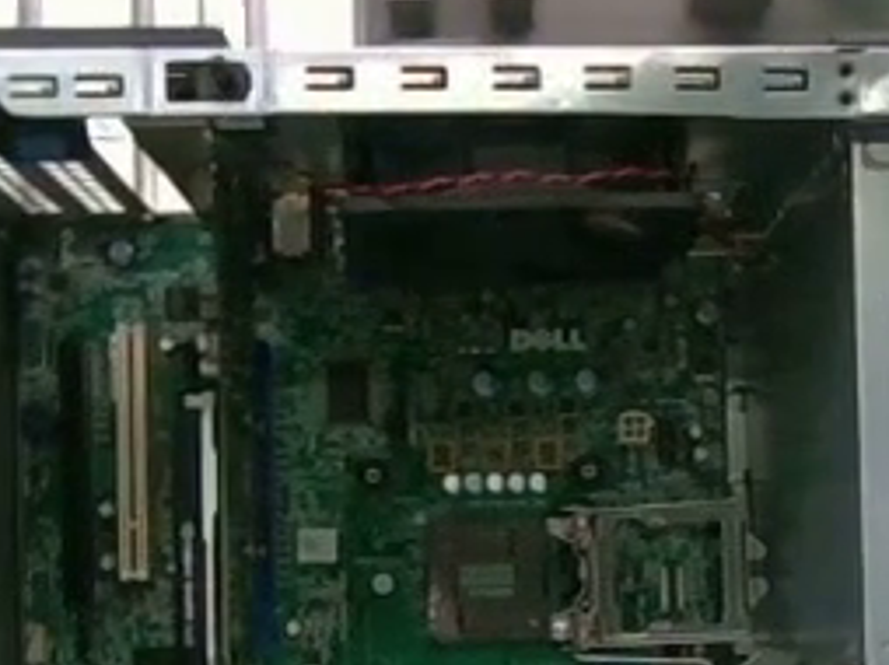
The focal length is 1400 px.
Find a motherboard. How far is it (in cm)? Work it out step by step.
Position in the image: (372, 509)
Endpoints: (24, 563), (749, 558)
Size in the image = √((749 - 24)² + (563 - 558)²) = 725 px
True size ≈ 24.5 cm
Distance = focal length × true size / size in the image = 1400 × 24.5 / 725 = 47.3 cm
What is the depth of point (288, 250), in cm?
46.0
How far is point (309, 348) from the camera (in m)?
0.481
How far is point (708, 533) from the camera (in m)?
0.488
